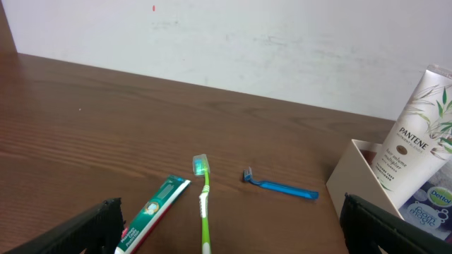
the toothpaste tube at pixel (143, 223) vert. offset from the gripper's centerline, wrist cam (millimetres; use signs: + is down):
+123
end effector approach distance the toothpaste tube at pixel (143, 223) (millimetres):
99
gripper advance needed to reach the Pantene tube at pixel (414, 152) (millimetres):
122
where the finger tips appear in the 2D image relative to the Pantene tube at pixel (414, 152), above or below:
below
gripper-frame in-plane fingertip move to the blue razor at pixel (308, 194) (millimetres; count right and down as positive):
(+116, +159)
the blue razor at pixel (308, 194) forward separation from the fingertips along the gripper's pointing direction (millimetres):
183
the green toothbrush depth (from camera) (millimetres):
331
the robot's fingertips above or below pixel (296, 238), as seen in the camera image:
above
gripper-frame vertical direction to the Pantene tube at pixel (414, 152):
down
